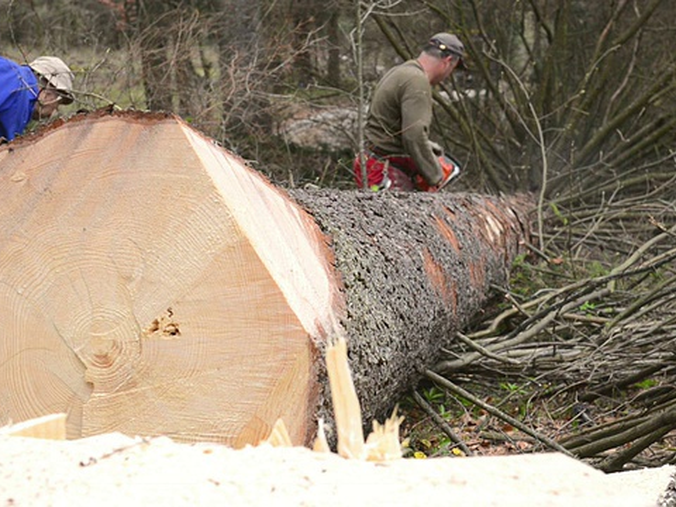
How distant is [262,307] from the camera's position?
2.34m

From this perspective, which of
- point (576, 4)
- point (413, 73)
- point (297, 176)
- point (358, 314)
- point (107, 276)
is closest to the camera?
point (107, 276)

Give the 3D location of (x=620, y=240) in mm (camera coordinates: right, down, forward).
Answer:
(1986, -94, 6733)

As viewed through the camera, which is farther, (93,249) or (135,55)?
(135,55)

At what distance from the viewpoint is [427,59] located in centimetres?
656

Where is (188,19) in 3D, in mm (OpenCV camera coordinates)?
(-1282, -2006, 8275)

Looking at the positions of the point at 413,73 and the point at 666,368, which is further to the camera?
the point at 413,73

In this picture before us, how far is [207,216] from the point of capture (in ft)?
7.82

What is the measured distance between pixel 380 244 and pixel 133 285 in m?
1.25

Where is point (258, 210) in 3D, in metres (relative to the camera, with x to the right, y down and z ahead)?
(-0.21, -0.11, 2.57)

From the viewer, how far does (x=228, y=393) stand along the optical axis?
7.65 ft

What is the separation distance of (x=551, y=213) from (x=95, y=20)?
4526 millimetres

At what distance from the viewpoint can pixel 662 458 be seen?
3.22m

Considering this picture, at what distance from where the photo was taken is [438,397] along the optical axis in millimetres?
4128

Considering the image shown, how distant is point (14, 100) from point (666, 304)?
3150 millimetres

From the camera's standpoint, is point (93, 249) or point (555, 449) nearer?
point (93, 249)

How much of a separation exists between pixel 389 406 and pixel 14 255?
5.17 ft

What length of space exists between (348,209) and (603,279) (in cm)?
152

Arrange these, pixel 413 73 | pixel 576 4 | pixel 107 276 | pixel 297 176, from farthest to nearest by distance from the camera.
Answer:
pixel 576 4 → pixel 297 176 → pixel 413 73 → pixel 107 276

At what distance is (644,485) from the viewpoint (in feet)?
4.32

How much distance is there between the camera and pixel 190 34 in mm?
7674

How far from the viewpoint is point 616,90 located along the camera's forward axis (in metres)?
9.33

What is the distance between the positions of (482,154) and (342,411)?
7.37 meters
